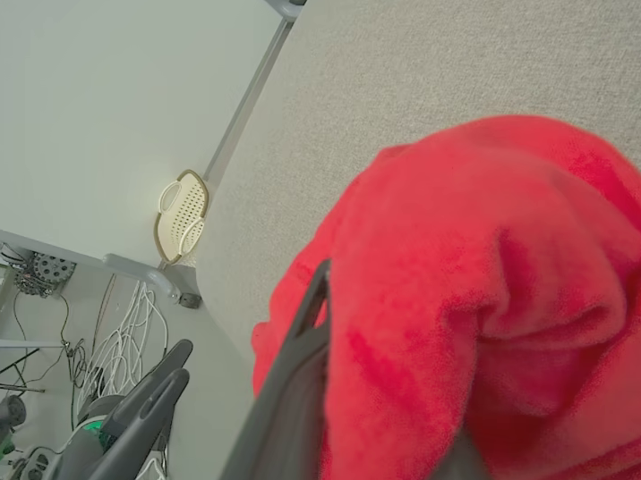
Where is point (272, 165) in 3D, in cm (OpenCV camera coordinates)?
(-4.8, -7.5, 44.7)

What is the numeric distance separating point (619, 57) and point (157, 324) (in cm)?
133.4

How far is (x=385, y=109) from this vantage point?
32.7 centimetres

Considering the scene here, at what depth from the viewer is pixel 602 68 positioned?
0.206 meters

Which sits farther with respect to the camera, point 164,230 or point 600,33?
point 164,230

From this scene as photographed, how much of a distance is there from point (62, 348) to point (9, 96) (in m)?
1.263

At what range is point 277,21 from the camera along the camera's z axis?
1.256 meters

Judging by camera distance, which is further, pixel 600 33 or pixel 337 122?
pixel 337 122

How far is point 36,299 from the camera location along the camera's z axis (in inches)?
93.86

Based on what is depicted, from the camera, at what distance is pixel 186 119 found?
1.218 m

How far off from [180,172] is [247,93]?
11.80 inches

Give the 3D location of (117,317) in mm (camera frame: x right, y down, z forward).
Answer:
(-703, 271, 1563)

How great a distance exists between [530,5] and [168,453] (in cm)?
118.1

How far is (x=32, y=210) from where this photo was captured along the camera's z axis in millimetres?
1091

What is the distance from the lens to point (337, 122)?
37.2cm

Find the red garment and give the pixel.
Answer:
(527, 289)

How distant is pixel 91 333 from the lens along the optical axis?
1709 mm

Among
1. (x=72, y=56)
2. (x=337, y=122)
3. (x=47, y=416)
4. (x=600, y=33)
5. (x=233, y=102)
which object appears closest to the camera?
(x=600, y=33)
